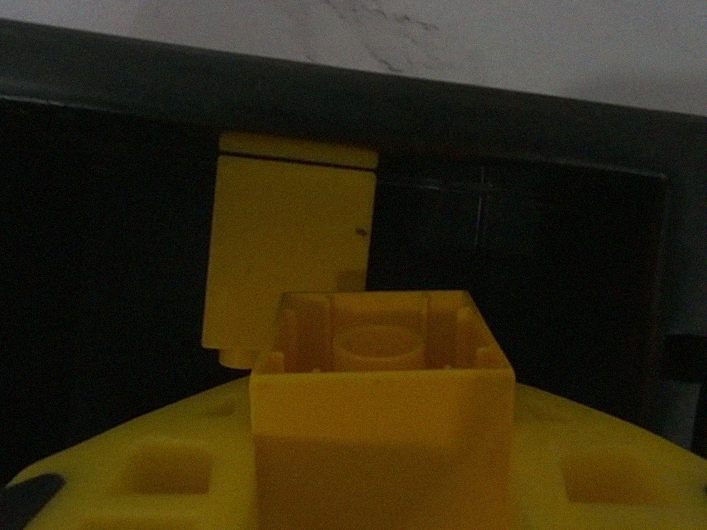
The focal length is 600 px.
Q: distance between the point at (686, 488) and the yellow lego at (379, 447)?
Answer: 3.3 cm.
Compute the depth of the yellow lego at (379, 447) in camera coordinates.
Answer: 7.1 cm.
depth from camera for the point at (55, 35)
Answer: 7.0 cm.
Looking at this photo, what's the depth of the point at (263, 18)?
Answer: 14.7 cm.
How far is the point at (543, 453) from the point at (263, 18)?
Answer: 12.3 cm.
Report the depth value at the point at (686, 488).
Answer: 6.2 cm.
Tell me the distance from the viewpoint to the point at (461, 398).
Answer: 7.0 cm.
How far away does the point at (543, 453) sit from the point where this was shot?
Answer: 7.0 cm.
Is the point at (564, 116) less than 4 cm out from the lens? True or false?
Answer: False.
